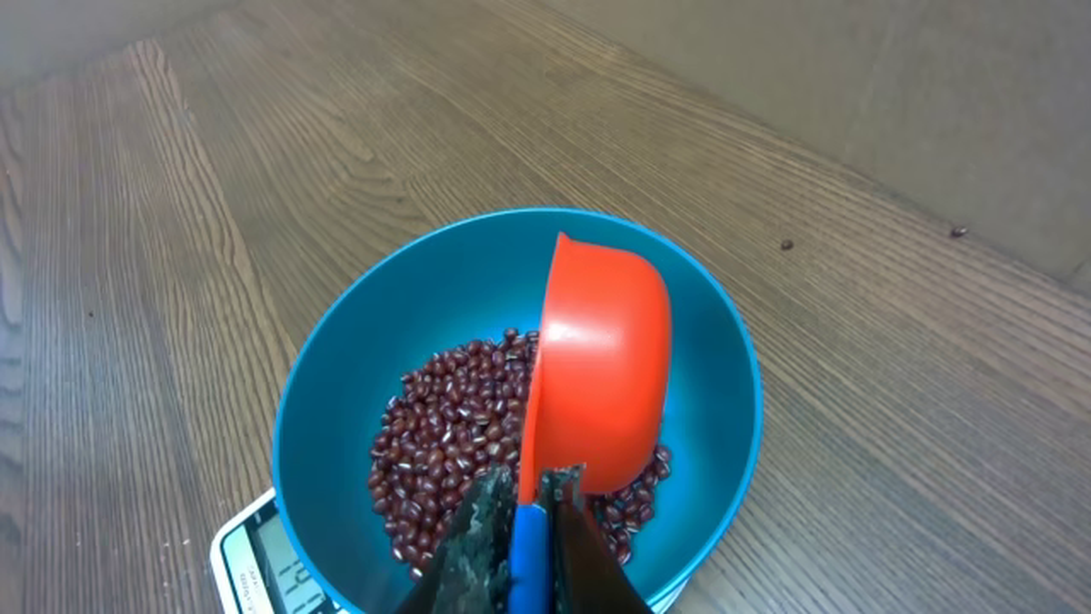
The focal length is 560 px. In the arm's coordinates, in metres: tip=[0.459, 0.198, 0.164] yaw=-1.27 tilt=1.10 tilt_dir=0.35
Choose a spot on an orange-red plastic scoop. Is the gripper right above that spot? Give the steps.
Orange-red plastic scoop: at (597, 367)
Going straight down, the gripper lands: below the picture
Error right in the picture ≈ 0.011 m
Error up in the picture ≈ 0.029 m
Picture right, in the arm's axes = (cos(yaw), sin(yaw)) = (cos(-1.27), sin(-1.27)) = (0.296, -0.955)
Picture up, in the arm's axes = (-sin(yaw), cos(yaw)) = (0.955, 0.296)
Move = error right * picture right + error up * picture up = 0.011 * (0.296, -0.955) + 0.029 * (0.955, 0.296) = (0.031, -0.002) m
Goal = tip + move = (0.459, 0.198) + (0.031, -0.002) = (0.490, 0.196) m
Distance to move = sqrt(0.031^2 + (-0.002)^2) = 0.031 m
Lined up (within 0.02 m)? 0.031 >= 0.02, so no
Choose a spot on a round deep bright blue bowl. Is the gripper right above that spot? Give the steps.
Round deep bright blue bowl: at (725, 401)
Going straight down, the gripper lands: below the picture
Error right in the picture ≈ 0.056 m
Error up in the picture ≈ 0.063 m
Picture right, in the arm's axes = (cos(yaw), sin(yaw)) = (cos(-1.27), sin(-1.27)) = (0.296, -0.955)
Picture up, in the arm's axes = (-sin(yaw), cos(yaw)) = (0.955, 0.296)
Move = error right * picture right + error up * picture up = 0.056 * (0.296, -0.955) + 0.063 * (0.955, 0.296) = (0.077, -0.035) m
Goal = tip + move = (0.459, 0.198) + (0.077, -0.035) = (0.536, 0.163) m
Distance to move = sqrt(0.077^2 + (-0.035)^2) = 0.085 m
Lined up (within 0.02 m)? 0.085 >= 0.02, so no
